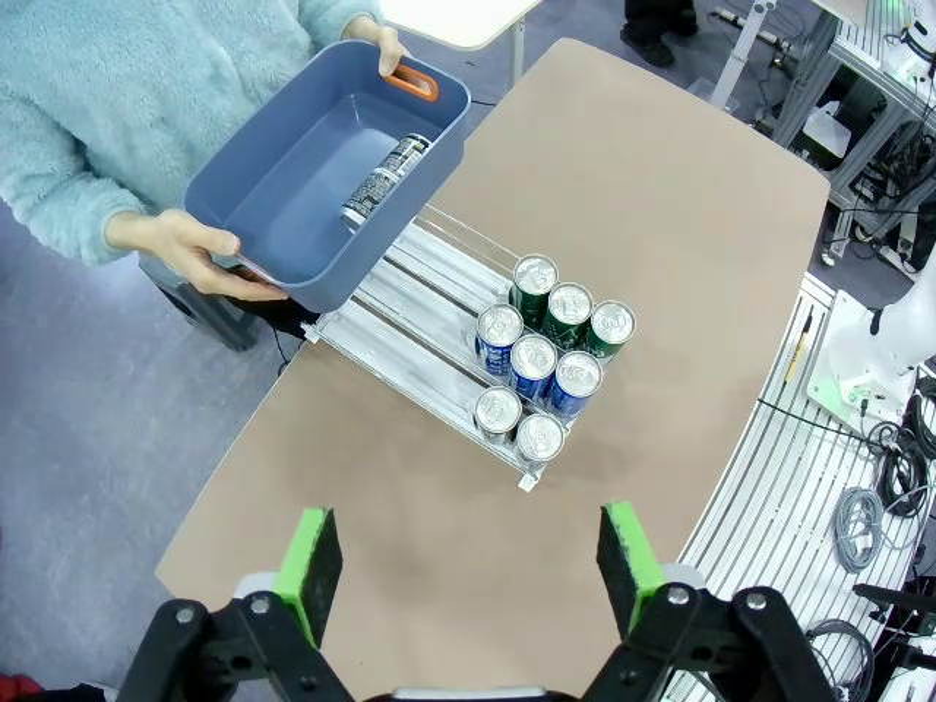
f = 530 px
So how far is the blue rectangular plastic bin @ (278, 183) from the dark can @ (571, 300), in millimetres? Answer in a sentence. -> distance from the blue rectangular plastic bin @ (278, 183) to the dark can @ (571, 300) is roughly 365mm
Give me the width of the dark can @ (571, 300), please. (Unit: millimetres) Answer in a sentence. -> The estimated width of the dark can @ (571, 300) is 46mm.
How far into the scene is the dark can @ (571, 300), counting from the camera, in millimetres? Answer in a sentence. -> Looking through the camera, the dark can @ (571, 300) is about 584mm away.
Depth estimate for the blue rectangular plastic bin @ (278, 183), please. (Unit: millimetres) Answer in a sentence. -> The camera is separated from the blue rectangular plastic bin @ (278, 183) by 564mm.
